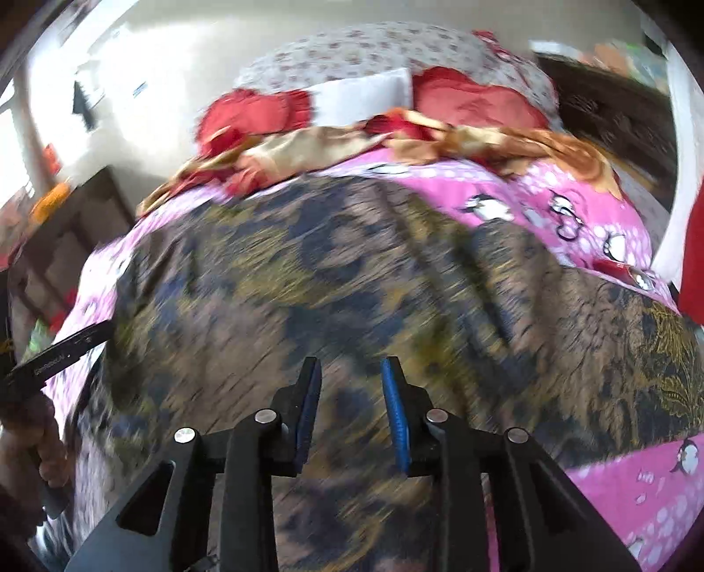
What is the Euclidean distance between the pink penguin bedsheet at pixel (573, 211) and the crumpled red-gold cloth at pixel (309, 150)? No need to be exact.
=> 0.37 m.
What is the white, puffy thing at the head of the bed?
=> a pillow
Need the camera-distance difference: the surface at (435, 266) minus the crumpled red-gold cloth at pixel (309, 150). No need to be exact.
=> -0.15 m.
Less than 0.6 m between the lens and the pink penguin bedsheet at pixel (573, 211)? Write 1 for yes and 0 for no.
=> 1
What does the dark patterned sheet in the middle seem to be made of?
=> fabric
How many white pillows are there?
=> one
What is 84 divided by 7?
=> 12
